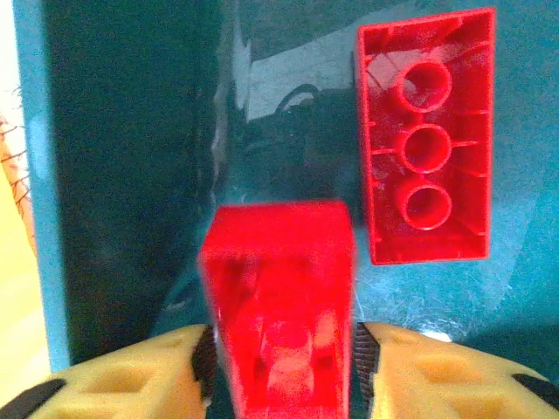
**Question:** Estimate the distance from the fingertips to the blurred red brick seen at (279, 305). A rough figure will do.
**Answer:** 2cm

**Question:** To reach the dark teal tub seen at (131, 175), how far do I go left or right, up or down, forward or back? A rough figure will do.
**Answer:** 4cm left, 5cm up, 0cm forward

